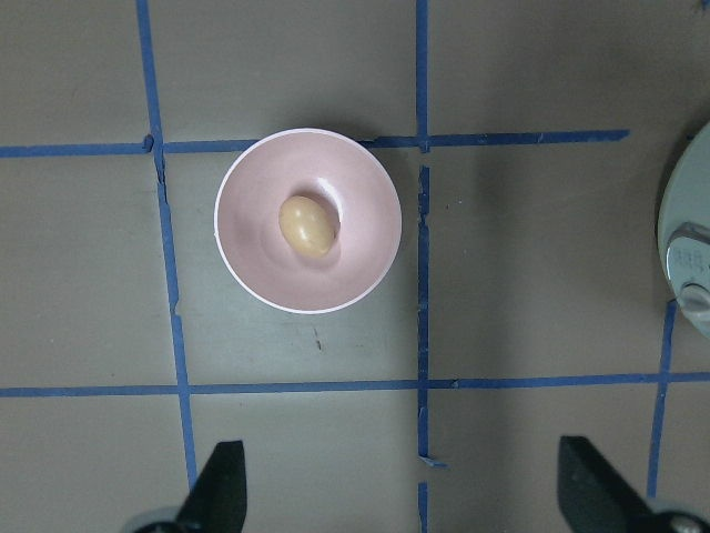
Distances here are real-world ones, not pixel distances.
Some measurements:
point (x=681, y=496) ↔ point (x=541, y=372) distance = 21.4 centimeters.
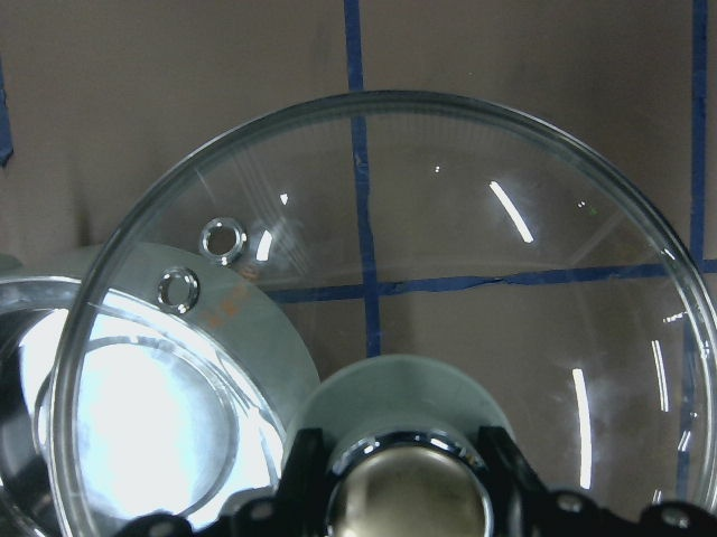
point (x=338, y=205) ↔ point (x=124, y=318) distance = 17.9 centimeters.
